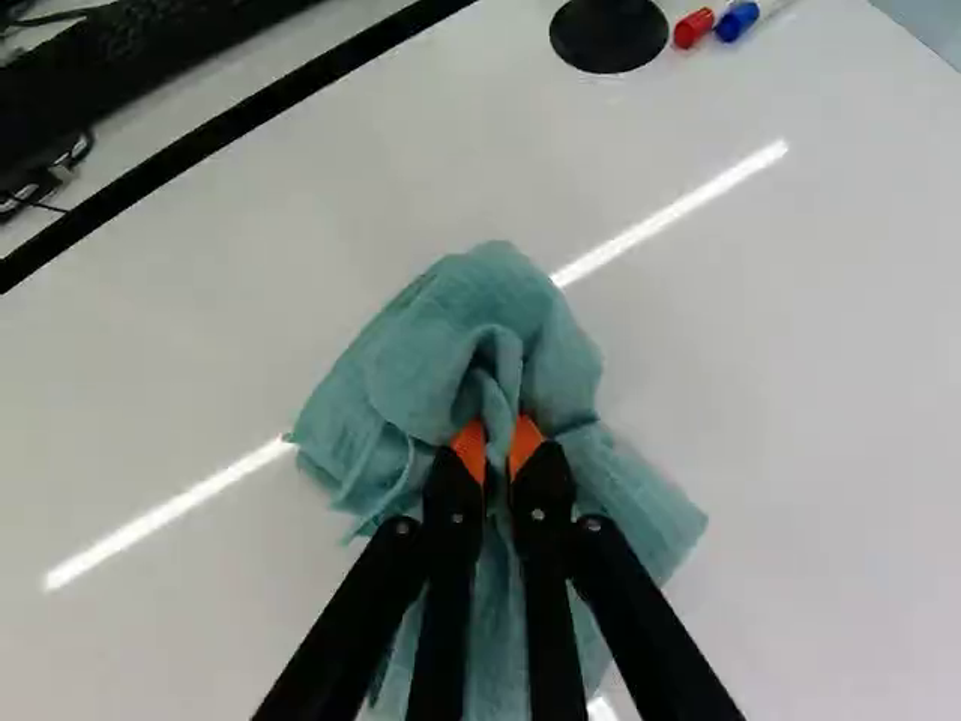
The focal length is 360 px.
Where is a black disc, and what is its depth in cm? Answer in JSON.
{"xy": [608, 35], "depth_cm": 27.1}
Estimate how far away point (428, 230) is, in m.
0.25
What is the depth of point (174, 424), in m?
0.23
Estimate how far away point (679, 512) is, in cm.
17.5
